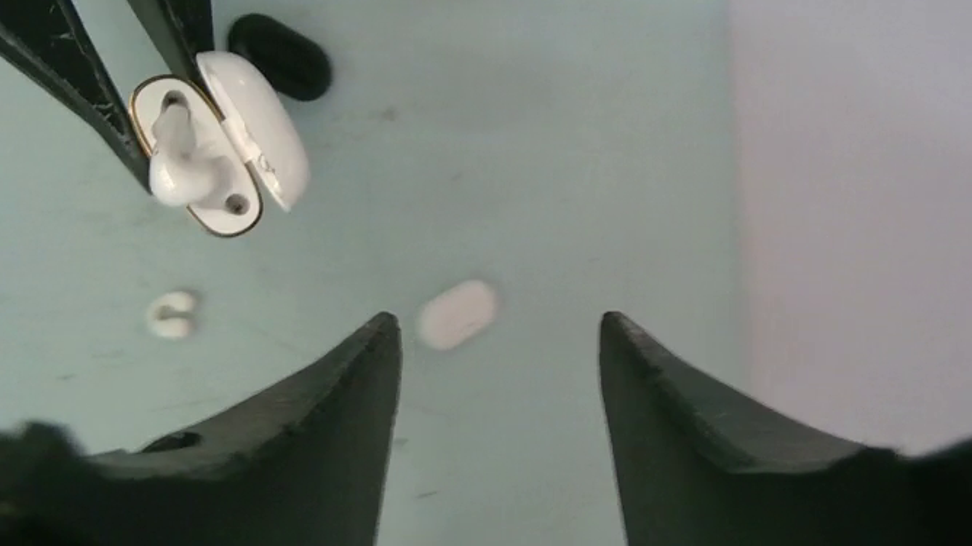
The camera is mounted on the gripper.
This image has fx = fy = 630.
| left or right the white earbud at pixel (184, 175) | left |
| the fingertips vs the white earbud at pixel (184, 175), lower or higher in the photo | lower |
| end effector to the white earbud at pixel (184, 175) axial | 2.0 in |
